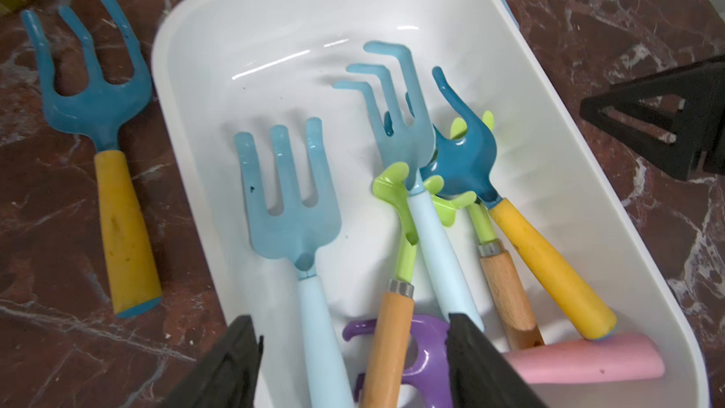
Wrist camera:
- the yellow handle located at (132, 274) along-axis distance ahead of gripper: 71 millimetres.
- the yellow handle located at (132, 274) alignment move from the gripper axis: Left by 134 millimetres; down by 52 millimetres.
